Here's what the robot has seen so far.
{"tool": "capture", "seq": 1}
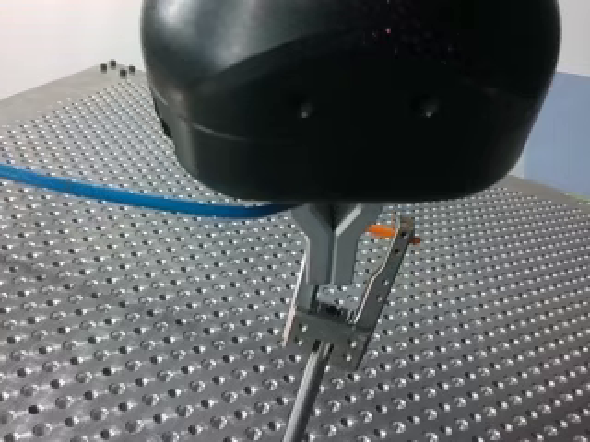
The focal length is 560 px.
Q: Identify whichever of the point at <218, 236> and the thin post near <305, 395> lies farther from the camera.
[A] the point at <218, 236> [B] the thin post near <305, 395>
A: A
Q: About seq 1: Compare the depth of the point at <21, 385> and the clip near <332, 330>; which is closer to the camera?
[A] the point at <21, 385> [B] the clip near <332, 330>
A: B
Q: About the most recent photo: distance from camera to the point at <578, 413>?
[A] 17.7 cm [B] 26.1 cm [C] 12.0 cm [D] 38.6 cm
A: D
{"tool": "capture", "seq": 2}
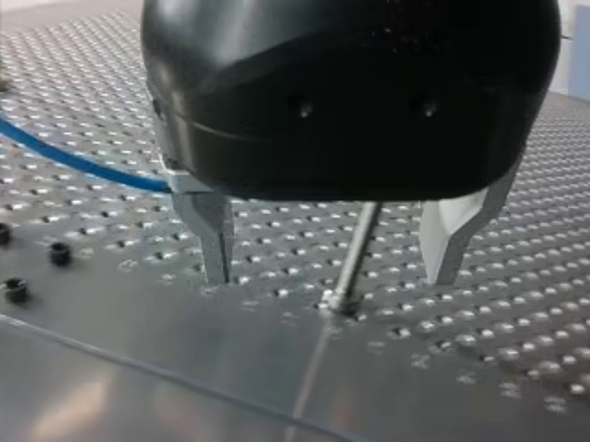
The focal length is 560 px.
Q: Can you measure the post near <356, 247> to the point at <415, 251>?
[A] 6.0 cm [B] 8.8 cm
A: B
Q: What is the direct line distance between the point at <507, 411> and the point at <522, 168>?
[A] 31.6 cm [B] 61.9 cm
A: A
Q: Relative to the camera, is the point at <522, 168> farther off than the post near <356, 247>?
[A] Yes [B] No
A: A
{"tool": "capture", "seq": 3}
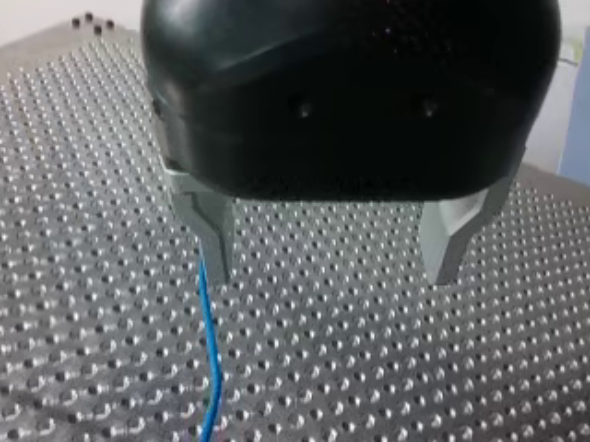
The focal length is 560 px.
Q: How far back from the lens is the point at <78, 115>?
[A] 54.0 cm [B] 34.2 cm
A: A
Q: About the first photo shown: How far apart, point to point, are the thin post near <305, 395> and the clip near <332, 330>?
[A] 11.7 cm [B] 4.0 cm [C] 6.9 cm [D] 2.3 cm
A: B
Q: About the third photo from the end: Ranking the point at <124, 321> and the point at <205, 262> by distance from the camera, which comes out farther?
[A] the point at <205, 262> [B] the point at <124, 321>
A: A
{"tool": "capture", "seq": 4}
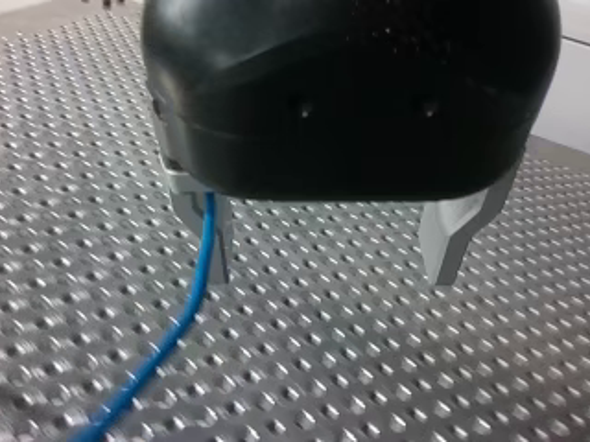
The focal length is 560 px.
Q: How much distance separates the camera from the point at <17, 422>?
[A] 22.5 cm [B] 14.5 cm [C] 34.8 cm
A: A
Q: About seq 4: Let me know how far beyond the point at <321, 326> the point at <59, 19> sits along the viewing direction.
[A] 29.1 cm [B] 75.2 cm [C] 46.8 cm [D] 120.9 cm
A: A
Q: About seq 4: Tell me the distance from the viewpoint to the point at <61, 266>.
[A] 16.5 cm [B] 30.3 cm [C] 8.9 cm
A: B
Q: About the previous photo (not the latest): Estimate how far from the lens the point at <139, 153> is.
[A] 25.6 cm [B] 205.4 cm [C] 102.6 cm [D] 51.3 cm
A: D
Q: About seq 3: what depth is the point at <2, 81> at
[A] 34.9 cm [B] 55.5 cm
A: B
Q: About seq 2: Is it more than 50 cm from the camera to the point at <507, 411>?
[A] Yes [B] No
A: B
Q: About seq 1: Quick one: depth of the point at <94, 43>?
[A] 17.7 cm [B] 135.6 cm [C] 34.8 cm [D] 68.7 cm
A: B
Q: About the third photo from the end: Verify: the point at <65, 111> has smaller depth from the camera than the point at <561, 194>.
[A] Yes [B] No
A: A
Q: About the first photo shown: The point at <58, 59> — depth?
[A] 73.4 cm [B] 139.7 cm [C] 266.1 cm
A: B
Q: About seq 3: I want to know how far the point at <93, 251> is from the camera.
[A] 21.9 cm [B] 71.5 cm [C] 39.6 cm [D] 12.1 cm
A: C
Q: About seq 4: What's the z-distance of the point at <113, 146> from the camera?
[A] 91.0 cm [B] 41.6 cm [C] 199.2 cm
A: B
